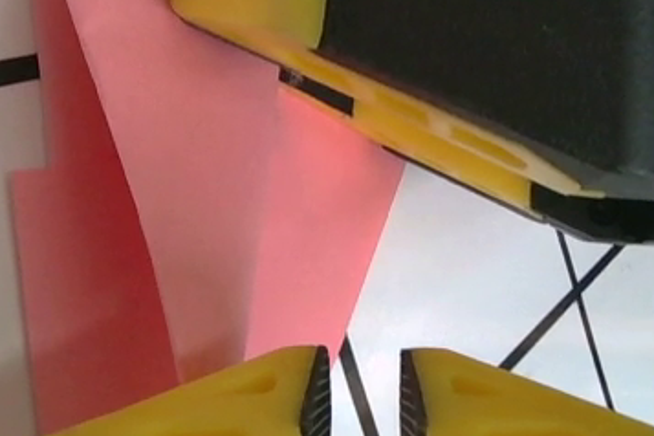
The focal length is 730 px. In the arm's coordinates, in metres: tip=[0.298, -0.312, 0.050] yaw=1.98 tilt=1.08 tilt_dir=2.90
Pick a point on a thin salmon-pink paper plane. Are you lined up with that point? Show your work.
Thin salmon-pink paper plane: pixel (202, 217)
Where the gripper would land if lowered vertically: (191, 374)
Error right in the image ≈ 0.000 m
Error up in the image ≈ 0.025 m
Image right, in the arm's axes = (cos(yaw), sin(yaw)) = (cos(1.98), sin(1.98)) = (-0.398, 0.917)
Image up, in the arm's axes = (-sin(yaw), cos(yaw)) = (-0.917, -0.398)
Move = error right × image right + error up × image up = 0.000 × (-0.398, 0.917) + 0.025 × (-0.917, -0.398) = (-0.023, -0.010) m
Target = tip + move = (0.298, -0.312) + (-0.023, -0.010) = (0.275, -0.322) m
Length of the move = √((-0.023)² + (-0.010)²) = 0.025 m
Lined up (within 0.02 m)? 0.025 ≥ 0.02, so no
